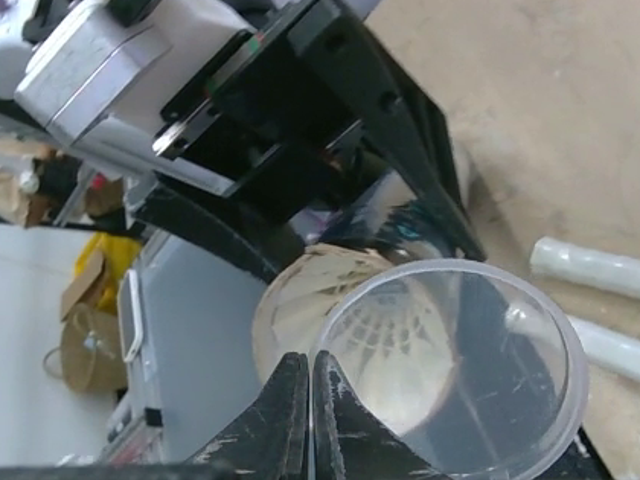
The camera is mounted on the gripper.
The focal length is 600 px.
Q1. How far back from the lens is pixel (634, 163) (inches)? A rough figure will do.
A1. 17 inches

Q2. How far back from the lens is pixel (561, 57) (inches)? A rough figure will do.
A2. 20 inches

Q3. How far back from the lens is pixel (172, 285) (inches)? A rough figure will do.
A3. 36 inches

